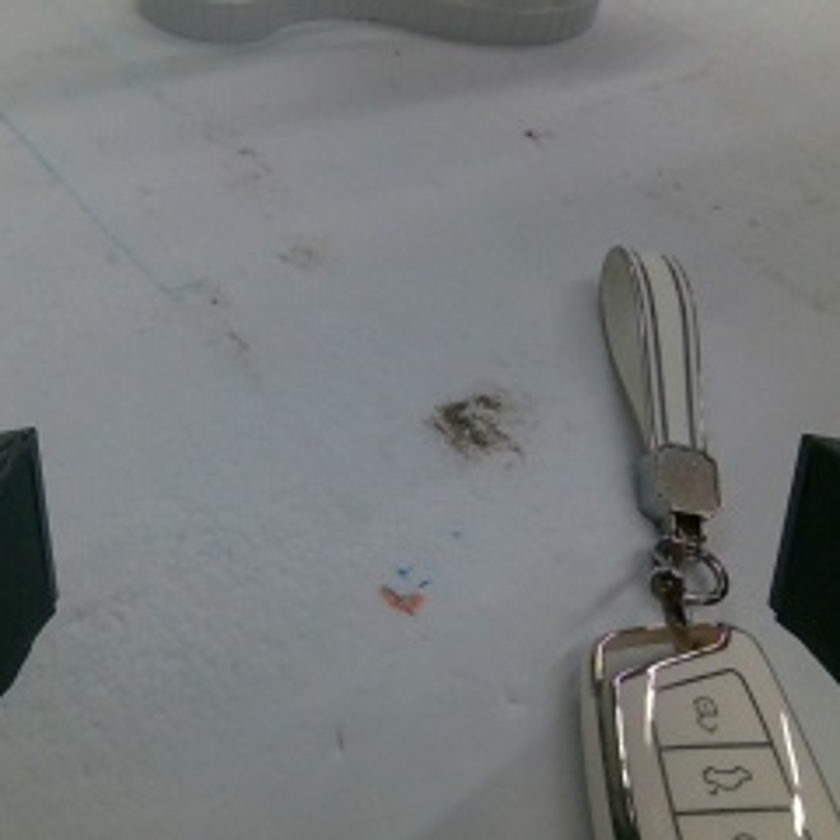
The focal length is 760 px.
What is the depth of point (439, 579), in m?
0.16
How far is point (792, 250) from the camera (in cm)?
27.3
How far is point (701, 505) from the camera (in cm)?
17.5
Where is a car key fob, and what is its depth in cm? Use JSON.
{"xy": [705, 775], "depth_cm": 12.8}
